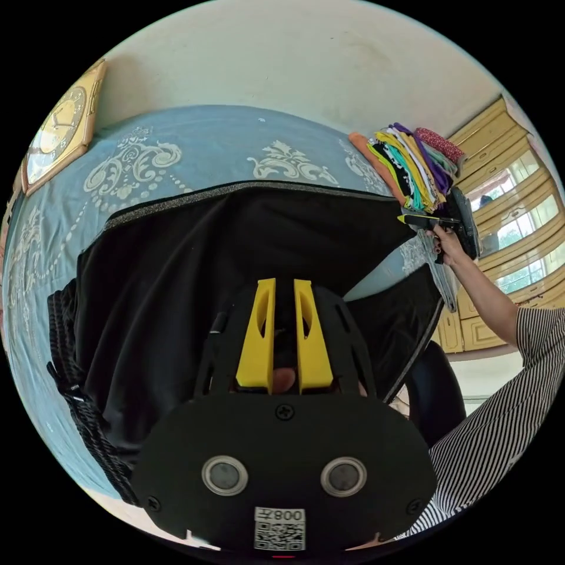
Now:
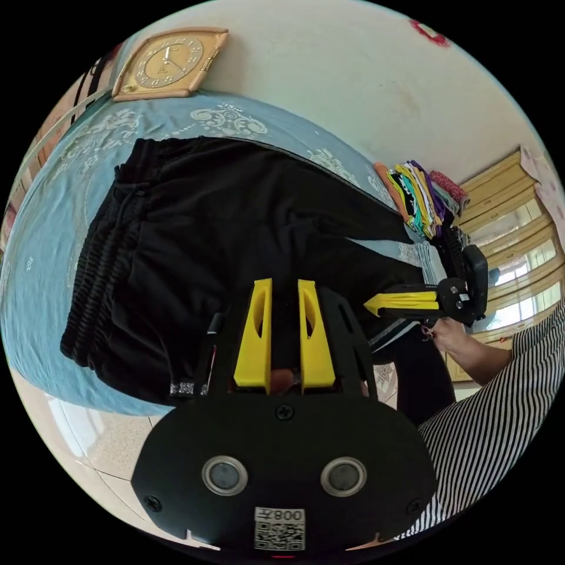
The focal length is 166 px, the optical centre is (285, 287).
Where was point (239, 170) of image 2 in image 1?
[138, 287]
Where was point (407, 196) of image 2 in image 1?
[399, 171]
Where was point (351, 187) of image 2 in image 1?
[324, 193]
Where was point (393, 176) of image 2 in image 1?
[376, 147]
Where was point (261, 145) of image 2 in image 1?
[163, 201]
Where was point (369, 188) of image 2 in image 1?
[349, 177]
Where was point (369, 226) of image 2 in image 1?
[359, 253]
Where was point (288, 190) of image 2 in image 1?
[217, 280]
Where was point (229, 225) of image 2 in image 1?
[159, 396]
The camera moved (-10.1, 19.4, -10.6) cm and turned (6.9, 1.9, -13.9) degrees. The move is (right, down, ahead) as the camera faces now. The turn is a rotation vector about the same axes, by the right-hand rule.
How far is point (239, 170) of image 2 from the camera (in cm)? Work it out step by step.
In image 1: (138, 287)
Lens distortion: too large to triangulate
Estimated depth: about 26.1 cm
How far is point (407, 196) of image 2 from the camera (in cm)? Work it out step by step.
In image 1: (399, 171)
Lens distortion: too large to triangulate
Estimated depth: about 66.7 cm
